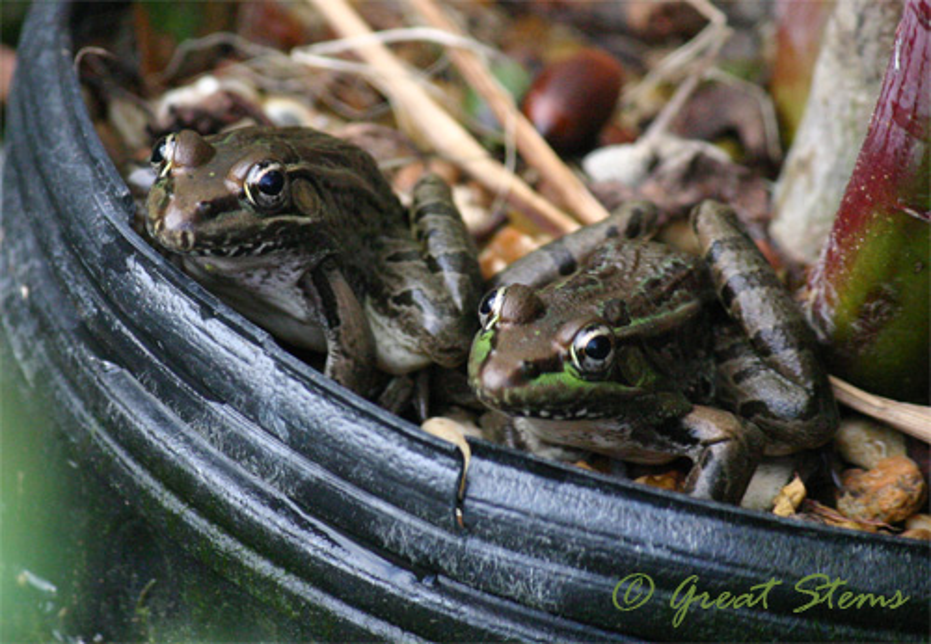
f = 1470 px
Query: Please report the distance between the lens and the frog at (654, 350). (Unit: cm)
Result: Maybe 23.9 centimetres.
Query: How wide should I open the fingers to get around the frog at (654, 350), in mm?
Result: Probably around 42 millimetres.
